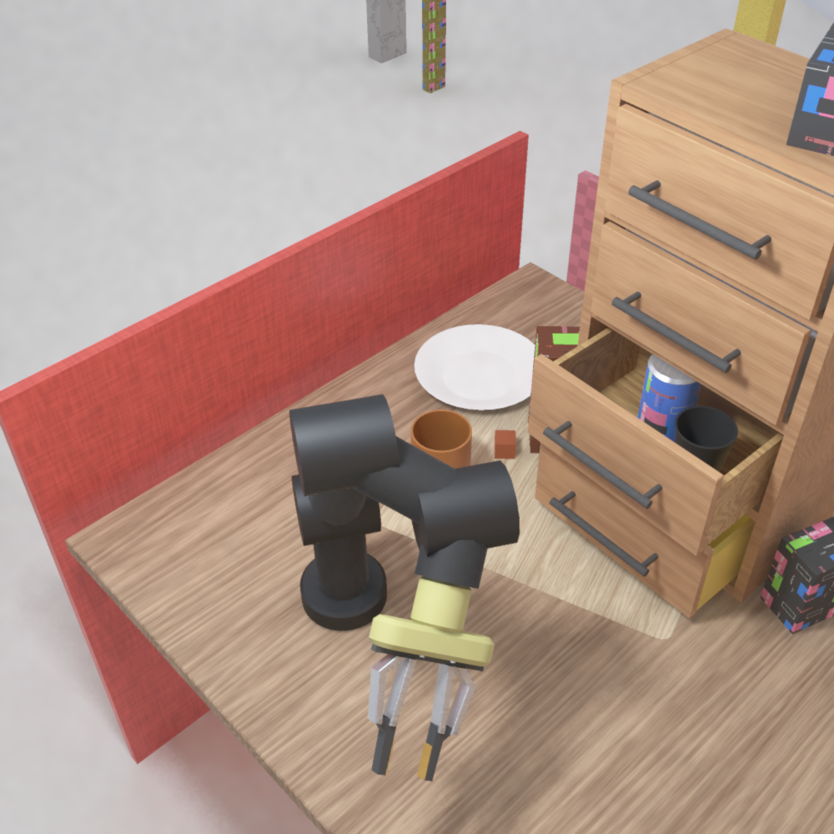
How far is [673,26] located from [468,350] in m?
3.047

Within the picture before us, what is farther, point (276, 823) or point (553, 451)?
point (276, 823)

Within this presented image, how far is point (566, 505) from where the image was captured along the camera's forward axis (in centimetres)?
137.9

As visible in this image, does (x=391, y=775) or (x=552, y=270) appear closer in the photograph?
(x=391, y=775)

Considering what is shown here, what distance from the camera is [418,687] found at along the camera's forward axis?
1.237 metres

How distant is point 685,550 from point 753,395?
0.214 m

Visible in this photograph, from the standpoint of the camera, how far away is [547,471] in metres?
1.377

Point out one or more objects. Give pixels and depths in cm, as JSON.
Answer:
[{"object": "block", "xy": [504, 444], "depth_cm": 149.1}]

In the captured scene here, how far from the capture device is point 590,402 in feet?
3.911

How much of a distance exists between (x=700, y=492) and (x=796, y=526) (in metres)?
0.267

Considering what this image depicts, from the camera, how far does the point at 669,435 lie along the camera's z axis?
4.145 ft

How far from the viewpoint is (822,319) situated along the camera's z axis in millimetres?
1021

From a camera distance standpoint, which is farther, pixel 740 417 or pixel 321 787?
pixel 740 417

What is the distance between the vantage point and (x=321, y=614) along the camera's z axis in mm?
1278

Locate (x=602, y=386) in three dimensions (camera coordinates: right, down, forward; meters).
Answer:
(0.245, -0.040, 1.370)

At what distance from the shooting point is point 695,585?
124.3 centimetres

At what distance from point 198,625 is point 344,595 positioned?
0.633 ft

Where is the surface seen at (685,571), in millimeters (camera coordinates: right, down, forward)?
(323, 186, 1247)
